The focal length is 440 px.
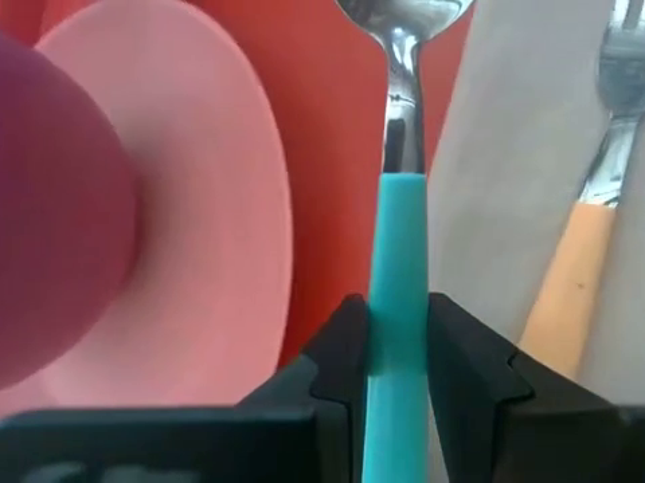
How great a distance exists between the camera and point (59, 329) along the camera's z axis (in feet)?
0.53

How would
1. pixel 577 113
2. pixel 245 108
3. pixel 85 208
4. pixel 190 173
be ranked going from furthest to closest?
pixel 190 173
pixel 245 108
pixel 85 208
pixel 577 113

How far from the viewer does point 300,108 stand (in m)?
0.17

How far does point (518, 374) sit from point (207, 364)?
146 mm

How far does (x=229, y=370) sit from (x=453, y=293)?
0.308 feet

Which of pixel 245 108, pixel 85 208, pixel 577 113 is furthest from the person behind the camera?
pixel 245 108

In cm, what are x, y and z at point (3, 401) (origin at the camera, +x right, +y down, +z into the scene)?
(-16.6, 8.4, 24.4)

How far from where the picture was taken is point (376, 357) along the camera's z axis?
0.314 feet

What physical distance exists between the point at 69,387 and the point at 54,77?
15.3 cm

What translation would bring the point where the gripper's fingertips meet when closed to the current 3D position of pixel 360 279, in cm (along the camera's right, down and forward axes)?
(-0.7, -0.4, 4.6)

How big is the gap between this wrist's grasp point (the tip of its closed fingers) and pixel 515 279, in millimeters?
38

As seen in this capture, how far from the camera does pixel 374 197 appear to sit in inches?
6.04

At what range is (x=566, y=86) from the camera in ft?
0.38

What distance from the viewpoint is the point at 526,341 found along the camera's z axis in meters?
0.12

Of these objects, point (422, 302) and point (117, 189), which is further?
point (117, 189)

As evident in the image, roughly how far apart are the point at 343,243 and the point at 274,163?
39 mm

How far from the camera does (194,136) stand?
19.6 cm

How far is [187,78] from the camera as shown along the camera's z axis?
0.19 meters

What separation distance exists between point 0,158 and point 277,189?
7.9 centimetres

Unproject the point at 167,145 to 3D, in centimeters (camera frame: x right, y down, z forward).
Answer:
(-7.0, -4.4, 20.5)

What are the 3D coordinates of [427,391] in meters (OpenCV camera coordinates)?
(0.023, 0.033, 0.094)

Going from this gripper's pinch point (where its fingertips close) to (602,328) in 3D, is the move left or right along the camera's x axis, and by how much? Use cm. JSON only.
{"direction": "right", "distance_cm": 5.4}

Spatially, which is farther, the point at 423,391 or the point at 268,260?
the point at 268,260

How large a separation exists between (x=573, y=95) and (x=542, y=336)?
2.67 inches

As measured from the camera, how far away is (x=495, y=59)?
0.420 ft

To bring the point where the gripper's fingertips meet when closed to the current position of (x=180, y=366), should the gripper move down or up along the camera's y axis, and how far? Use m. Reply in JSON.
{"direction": "down", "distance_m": 0.036}

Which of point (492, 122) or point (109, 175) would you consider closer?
point (492, 122)
